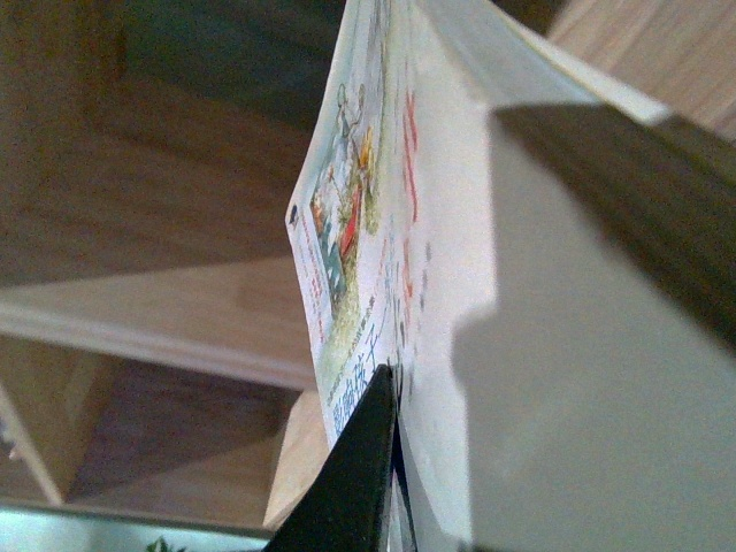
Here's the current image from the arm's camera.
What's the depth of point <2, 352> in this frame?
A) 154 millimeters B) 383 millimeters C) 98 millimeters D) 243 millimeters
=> B
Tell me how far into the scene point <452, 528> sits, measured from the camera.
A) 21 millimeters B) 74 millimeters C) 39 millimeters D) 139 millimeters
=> B
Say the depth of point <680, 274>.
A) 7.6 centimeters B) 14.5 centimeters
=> A
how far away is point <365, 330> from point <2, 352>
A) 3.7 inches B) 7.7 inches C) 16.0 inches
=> C
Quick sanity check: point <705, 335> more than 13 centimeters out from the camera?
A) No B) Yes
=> A
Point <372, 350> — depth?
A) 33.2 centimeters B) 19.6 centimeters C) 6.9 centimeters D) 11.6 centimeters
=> D
